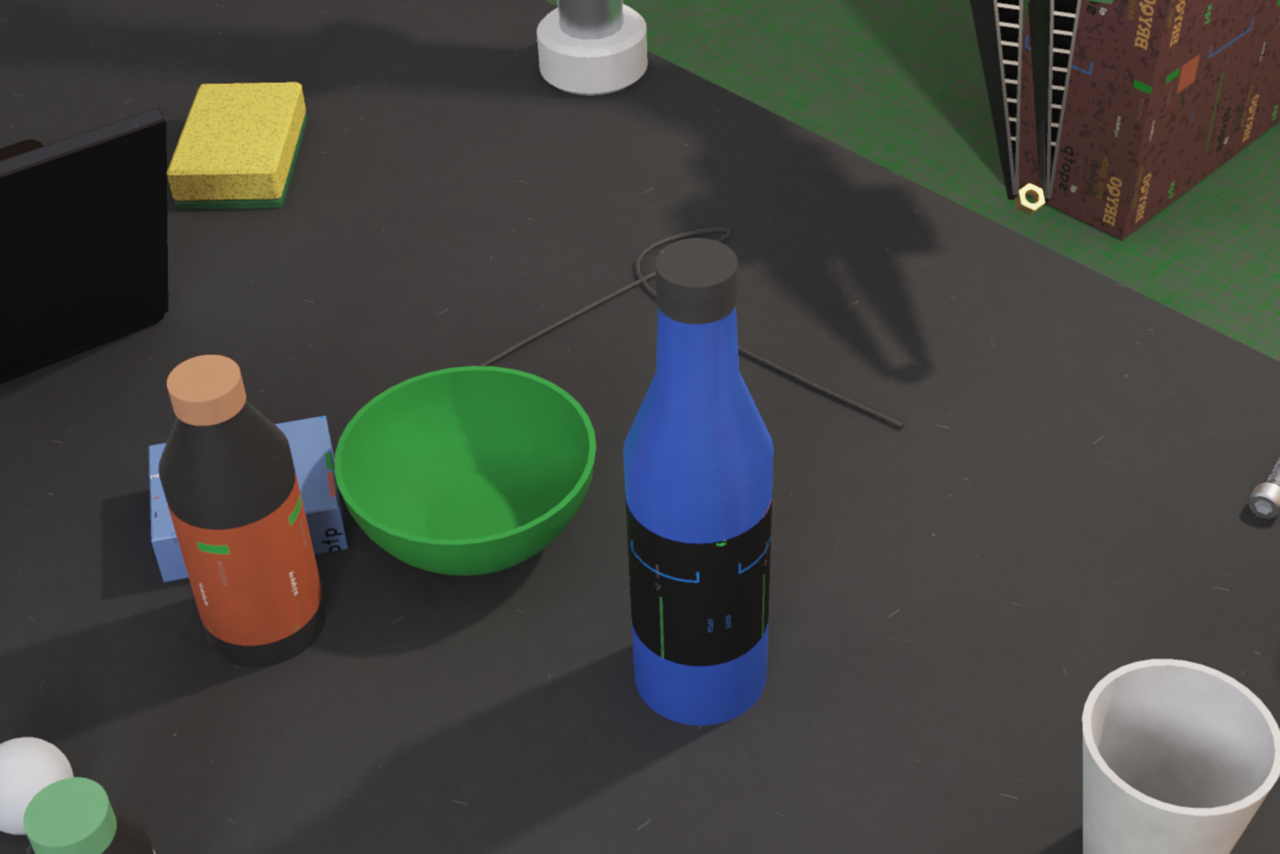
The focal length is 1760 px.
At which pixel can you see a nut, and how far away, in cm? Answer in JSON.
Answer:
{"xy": [1035, 194], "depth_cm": 89.4}

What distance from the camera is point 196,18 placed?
1255 millimetres

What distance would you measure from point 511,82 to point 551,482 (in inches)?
15.86

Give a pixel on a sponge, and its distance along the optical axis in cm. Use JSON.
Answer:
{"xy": [238, 146], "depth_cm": 107.8}

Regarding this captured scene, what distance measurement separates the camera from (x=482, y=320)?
98.9 centimetres

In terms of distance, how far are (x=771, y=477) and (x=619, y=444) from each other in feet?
0.710

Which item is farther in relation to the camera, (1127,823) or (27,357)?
(27,357)

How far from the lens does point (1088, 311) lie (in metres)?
0.979

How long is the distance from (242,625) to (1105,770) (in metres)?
0.377

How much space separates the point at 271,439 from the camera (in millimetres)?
747

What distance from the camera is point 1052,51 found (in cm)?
90.6

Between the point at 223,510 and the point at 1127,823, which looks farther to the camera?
the point at 223,510

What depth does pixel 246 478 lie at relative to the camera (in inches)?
28.97

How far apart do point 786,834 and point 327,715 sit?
8.31 inches

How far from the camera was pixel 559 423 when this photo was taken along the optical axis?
870mm

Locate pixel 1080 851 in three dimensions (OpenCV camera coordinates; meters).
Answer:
(0.180, 0.174, 0.719)

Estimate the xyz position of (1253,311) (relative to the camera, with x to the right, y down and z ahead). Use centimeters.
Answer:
(69.2, -13.0, 198.0)

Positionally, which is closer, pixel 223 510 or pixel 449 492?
pixel 223 510

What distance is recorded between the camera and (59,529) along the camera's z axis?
875 mm
